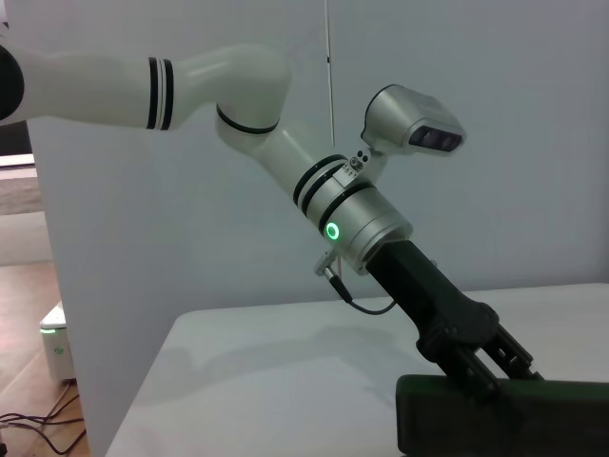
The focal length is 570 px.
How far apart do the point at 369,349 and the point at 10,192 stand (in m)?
5.73

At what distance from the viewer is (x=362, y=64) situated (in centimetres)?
71.5

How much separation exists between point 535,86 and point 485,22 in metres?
0.10

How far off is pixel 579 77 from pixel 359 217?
0.47 meters

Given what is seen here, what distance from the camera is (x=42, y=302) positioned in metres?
3.03

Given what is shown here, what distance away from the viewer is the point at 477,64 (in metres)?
0.72

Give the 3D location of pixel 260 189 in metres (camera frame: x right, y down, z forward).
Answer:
(-0.066, -0.053, 0.754)

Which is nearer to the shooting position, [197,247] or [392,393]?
[392,393]

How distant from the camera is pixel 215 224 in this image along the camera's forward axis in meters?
0.77

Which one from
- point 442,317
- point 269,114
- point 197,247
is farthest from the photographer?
point 197,247

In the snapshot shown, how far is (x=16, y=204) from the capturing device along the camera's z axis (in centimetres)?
513.2

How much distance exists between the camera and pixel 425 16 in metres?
0.70

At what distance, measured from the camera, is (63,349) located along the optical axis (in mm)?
2119

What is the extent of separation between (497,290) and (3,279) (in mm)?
3352

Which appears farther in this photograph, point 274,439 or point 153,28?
point 153,28

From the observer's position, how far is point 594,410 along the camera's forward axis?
1.130 feet

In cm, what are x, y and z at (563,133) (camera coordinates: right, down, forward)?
(32.7, -12.5, 75.2)

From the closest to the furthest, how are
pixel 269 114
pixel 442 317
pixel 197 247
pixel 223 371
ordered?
pixel 442 317, pixel 269 114, pixel 223 371, pixel 197 247

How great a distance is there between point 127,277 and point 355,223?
1.514 feet

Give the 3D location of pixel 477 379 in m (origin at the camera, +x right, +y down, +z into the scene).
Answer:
(0.102, 0.092, 0.356)

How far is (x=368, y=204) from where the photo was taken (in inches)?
17.15

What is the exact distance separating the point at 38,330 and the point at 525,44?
8.445ft

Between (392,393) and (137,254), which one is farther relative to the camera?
(137,254)
